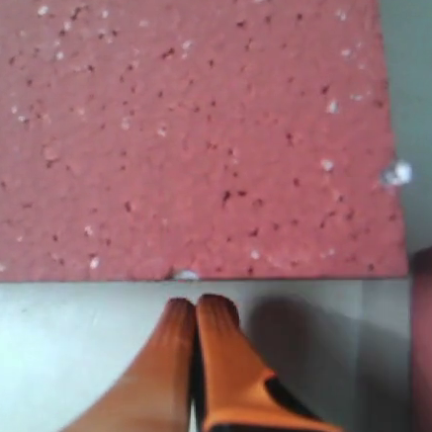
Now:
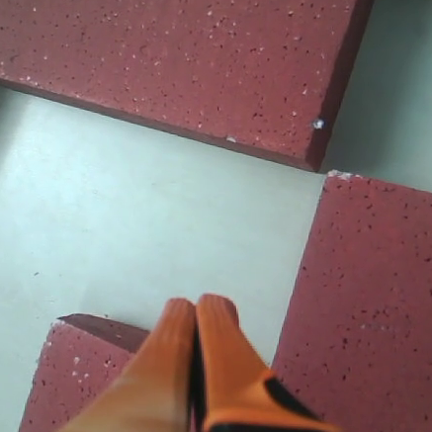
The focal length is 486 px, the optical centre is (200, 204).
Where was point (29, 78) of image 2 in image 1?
out of view
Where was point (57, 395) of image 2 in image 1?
out of view
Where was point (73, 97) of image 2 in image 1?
out of view
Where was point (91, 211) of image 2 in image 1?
out of view
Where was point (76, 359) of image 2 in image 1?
out of view
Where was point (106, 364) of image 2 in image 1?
out of view
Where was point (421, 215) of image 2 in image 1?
out of view
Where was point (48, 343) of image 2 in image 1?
out of view
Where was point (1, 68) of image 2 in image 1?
out of view
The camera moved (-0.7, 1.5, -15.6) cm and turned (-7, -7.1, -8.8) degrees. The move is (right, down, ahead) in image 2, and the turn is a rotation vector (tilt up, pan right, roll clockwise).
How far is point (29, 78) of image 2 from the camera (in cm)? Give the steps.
Same point in image 1: out of view, so can't triangulate
Estimated depth ~ 29.9 cm
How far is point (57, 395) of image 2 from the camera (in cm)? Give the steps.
Same point in image 1: out of view, so can't triangulate
Estimated depth ~ 26.6 cm
